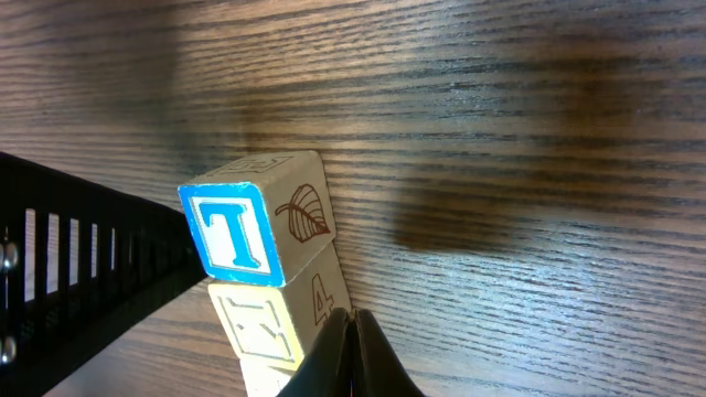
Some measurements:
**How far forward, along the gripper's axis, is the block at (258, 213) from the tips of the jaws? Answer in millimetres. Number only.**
7

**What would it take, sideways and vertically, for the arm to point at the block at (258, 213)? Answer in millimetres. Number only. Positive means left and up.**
(22, 31)

